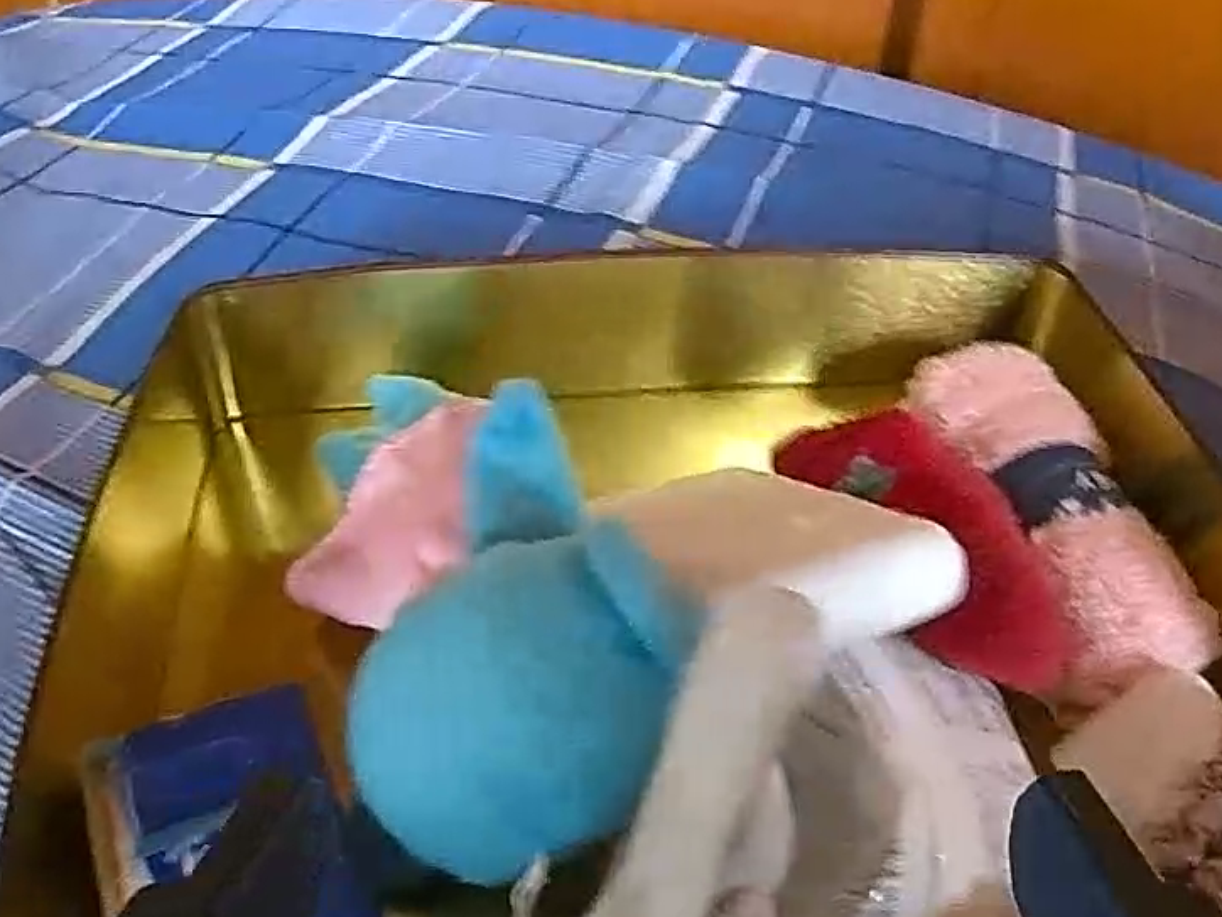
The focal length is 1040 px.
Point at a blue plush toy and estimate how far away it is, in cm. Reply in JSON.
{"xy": [493, 718], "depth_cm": 17.3}
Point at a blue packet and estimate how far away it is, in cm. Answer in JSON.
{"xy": [206, 786], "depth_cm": 18.7}
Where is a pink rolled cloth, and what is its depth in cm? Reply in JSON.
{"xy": [1084, 499], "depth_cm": 25.8}
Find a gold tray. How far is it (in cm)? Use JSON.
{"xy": [679, 313], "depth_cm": 31.8}
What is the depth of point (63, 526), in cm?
27.7
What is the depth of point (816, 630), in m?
0.163
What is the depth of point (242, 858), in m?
0.087
